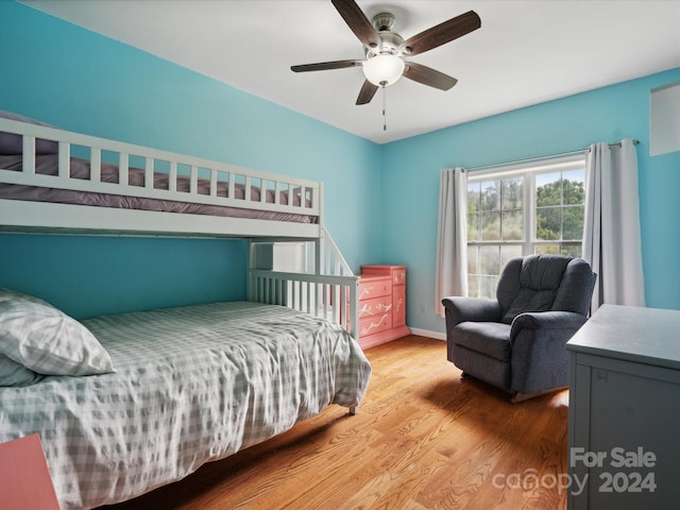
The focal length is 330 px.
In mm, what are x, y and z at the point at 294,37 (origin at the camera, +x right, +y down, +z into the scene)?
(-297, -1428, 2166)

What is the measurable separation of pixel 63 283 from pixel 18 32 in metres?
1.49

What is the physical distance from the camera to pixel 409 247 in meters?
4.08

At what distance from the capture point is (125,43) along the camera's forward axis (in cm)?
229

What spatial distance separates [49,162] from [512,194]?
364 centimetres

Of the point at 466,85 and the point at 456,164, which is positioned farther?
the point at 456,164

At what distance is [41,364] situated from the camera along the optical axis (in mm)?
1059

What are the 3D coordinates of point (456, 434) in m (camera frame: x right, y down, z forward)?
(0.65, 0.99, 1.83)

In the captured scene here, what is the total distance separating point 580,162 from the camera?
9.80ft

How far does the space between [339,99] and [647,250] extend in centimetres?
285

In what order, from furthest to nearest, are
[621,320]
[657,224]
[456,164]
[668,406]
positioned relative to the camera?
1. [456,164]
2. [657,224]
3. [621,320]
4. [668,406]

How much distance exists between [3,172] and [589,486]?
7.24 ft

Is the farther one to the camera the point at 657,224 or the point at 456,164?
the point at 456,164

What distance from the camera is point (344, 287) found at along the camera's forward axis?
2.15 metres

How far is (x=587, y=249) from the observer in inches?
110

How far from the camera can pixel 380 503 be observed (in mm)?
1321

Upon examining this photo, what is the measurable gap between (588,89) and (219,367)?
141 inches

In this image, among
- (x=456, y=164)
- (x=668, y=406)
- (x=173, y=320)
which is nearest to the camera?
(x=668, y=406)

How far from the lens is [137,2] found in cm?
189

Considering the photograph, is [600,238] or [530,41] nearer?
[530,41]

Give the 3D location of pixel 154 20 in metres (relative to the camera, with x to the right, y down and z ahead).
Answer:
(-1.15, -1.45, 2.04)

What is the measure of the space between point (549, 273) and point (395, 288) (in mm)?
1641

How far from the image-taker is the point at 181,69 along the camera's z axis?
2.56 meters
